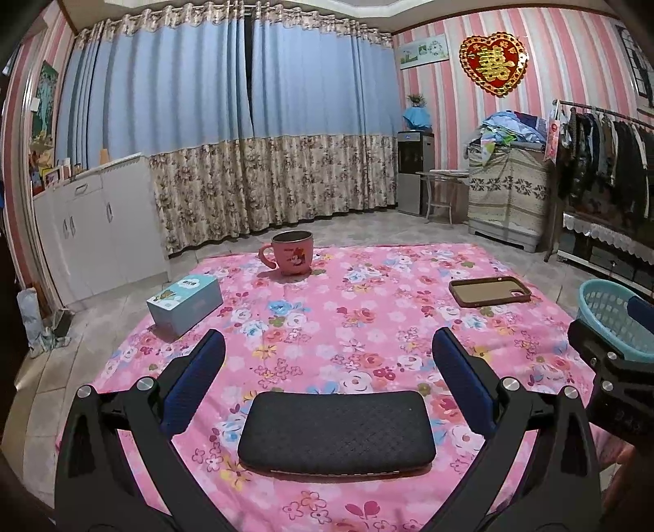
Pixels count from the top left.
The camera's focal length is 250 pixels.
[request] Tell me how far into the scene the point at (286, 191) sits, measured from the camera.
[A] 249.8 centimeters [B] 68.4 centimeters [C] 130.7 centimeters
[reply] A
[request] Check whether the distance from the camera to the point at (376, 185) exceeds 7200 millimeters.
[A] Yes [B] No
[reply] B
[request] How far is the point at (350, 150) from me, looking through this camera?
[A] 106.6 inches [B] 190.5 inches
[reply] A
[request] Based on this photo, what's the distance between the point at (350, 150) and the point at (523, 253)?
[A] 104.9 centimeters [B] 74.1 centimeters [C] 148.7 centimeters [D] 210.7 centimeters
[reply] D
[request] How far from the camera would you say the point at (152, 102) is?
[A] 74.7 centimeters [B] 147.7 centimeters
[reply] B
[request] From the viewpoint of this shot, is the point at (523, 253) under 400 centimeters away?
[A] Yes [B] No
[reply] A
